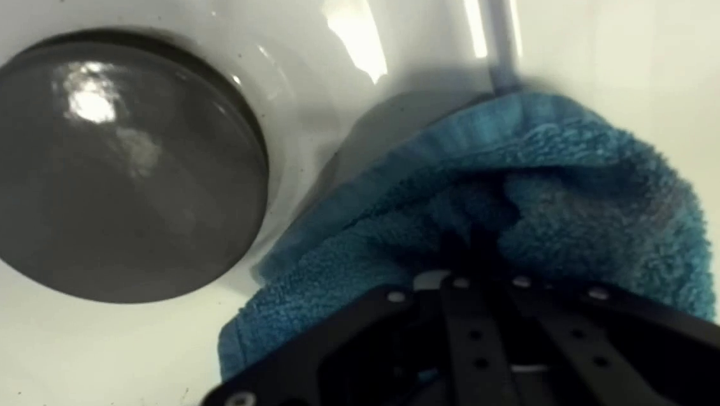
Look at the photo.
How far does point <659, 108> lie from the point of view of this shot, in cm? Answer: Approximately 17.2 cm.
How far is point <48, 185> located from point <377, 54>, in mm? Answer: Approximately 102 mm.
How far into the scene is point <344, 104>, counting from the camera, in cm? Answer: Approximately 15.9 cm.
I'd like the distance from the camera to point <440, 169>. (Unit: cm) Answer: Approximately 13.8 cm.
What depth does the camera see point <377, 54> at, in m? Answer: Approximately 0.152 m.
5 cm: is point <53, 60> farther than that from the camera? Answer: Yes.
